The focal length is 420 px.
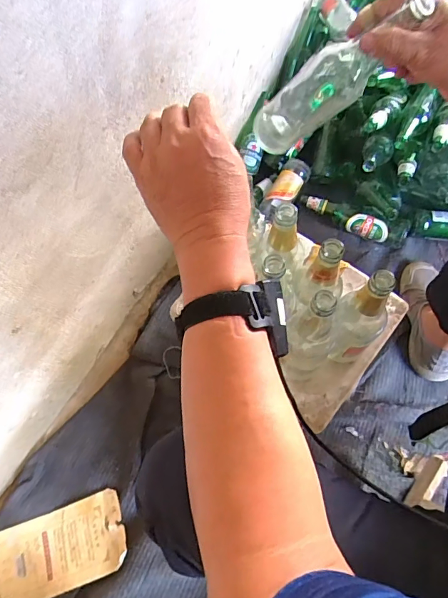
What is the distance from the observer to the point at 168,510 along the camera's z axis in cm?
34.9

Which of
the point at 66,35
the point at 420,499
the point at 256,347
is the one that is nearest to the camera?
the point at 256,347

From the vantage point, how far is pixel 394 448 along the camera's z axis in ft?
2.732

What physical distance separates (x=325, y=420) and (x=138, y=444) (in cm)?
38.2

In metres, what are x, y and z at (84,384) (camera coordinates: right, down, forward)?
(-0.311, 0.192, 0.933)

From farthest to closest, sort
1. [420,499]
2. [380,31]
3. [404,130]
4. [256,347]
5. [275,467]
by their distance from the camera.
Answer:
1. [404,130]
2. [420,499]
3. [380,31]
4. [256,347]
5. [275,467]

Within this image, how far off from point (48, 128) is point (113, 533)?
0.691 meters

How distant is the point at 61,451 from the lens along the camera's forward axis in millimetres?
863

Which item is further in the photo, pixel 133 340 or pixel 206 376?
pixel 133 340

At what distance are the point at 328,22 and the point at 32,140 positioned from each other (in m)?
0.874

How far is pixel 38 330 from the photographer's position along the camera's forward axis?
706mm

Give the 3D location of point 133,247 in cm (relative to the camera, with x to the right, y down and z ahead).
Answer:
(-18.4, -10.3, 84.8)

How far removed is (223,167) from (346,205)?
72.9 centimetres

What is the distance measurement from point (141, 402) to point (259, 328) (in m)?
0.653

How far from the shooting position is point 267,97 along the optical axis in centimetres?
109.1

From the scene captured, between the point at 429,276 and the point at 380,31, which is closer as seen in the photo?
the point at 380,31

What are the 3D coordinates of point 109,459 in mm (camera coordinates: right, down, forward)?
(-230, 322, 841)

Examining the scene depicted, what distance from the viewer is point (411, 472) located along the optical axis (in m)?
0.814

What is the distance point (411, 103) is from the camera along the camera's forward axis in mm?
893

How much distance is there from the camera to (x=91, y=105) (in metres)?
0.572

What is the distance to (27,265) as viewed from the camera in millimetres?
611

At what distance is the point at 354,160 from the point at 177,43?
21.34 inches
